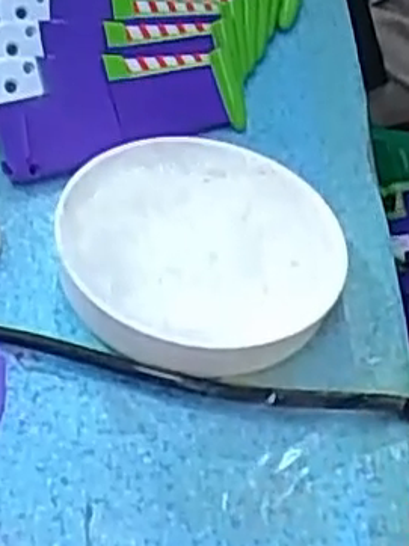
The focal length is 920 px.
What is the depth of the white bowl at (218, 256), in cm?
35.3
